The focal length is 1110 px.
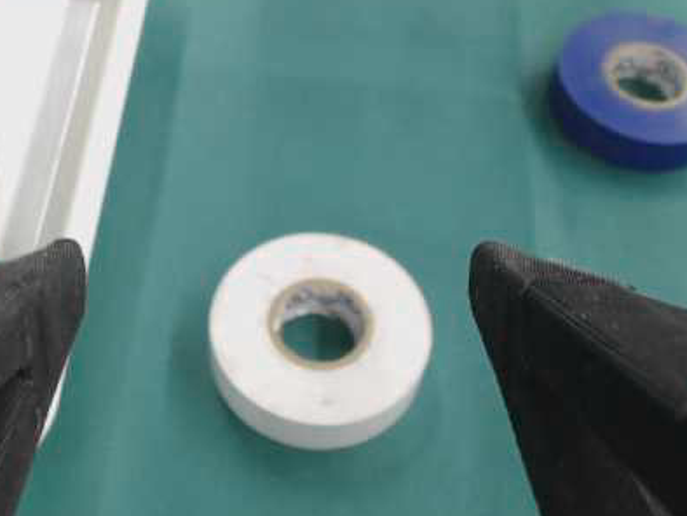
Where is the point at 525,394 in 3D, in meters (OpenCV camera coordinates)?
(0.023, 0.018, 0.146)

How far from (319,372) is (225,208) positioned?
8.8 centimetres

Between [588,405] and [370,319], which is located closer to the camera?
[588,405]

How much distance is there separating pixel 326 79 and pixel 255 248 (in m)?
0.093

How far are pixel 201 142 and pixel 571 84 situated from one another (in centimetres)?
15.3

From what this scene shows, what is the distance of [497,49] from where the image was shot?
49.1 cm

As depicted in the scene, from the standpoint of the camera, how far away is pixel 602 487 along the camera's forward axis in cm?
13.4

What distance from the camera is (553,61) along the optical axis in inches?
19.30

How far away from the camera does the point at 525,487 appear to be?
37.6 centimetres

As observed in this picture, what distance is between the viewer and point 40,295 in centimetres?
13.8

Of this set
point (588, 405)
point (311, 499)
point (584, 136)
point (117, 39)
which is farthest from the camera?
point (584, 136)

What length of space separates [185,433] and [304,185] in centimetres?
11.5

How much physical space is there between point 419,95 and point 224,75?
0.272 ft

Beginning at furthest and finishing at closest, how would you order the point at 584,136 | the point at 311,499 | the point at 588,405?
the point at 584,136, the point at 311,499, the point at 588,405

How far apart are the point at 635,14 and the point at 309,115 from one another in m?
0.151

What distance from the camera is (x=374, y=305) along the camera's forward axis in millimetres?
387

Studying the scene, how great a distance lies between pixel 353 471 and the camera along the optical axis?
37.2 centimetres

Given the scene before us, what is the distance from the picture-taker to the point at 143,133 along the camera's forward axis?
44.2 cm

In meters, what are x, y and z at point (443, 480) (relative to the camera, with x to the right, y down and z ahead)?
(0.033, 0.074, 0.374)

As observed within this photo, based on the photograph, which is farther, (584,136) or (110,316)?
(584,136)

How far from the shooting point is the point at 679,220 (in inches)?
17.62

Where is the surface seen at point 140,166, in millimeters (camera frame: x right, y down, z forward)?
(-80, -36, 433)
